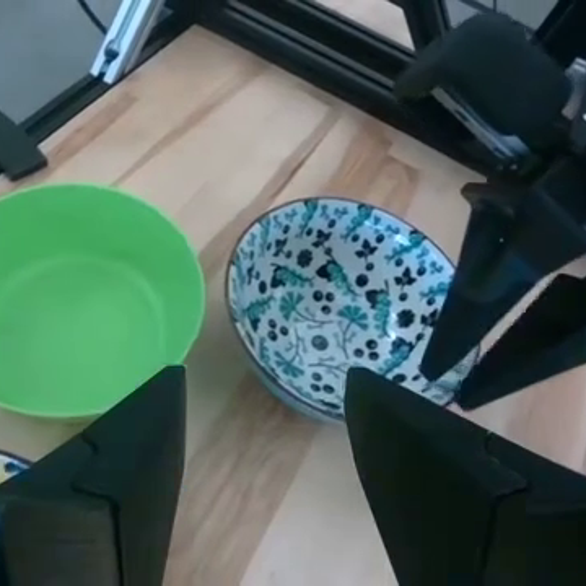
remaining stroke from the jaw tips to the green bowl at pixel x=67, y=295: 16.5 centimeters.
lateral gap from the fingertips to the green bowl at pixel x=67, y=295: Left: 8.9 centimeters.
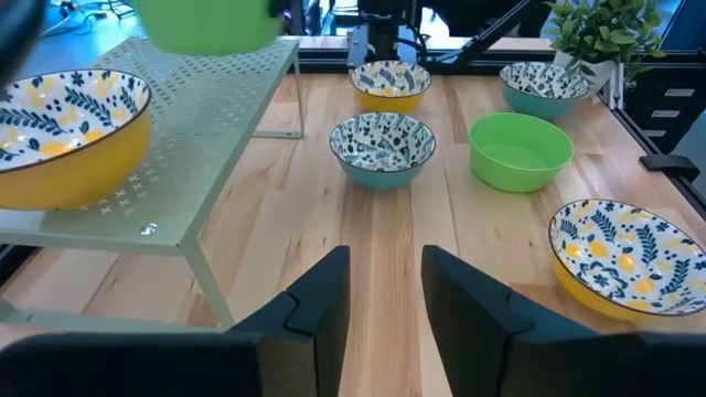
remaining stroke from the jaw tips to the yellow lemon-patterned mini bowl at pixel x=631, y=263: 19.7 centimeters.
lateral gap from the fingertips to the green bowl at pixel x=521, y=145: Right: 20.8 centimeters.
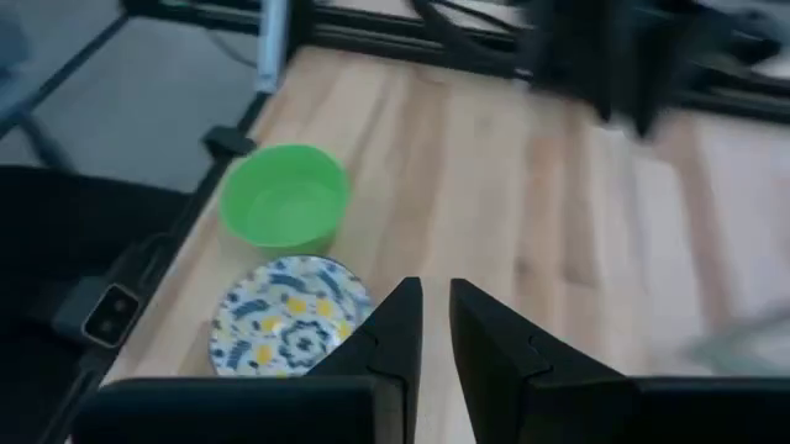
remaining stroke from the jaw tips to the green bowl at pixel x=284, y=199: 31.2 centimeters.
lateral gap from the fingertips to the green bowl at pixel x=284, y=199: Left: 13.0 centimeters.
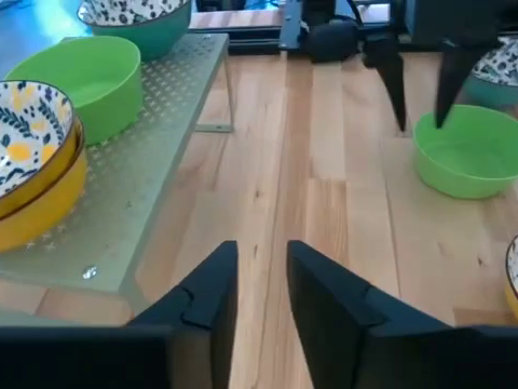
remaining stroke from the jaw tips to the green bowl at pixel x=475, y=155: 30.3 centimeters.
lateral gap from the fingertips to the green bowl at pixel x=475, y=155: Right: 27.4 centimeters.
